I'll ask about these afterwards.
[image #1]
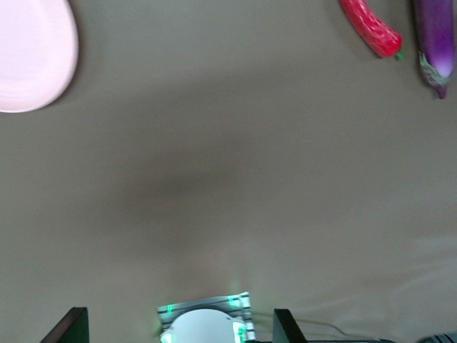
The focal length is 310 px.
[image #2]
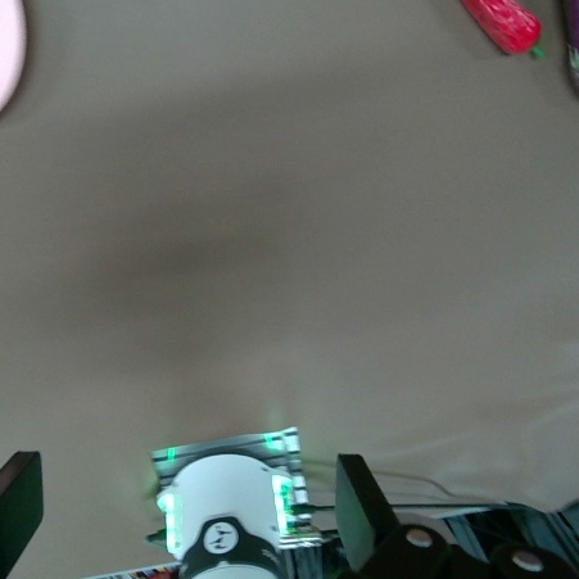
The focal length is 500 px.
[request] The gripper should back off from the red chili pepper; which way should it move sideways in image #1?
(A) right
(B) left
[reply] B
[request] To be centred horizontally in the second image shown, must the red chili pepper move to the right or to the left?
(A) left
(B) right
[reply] A
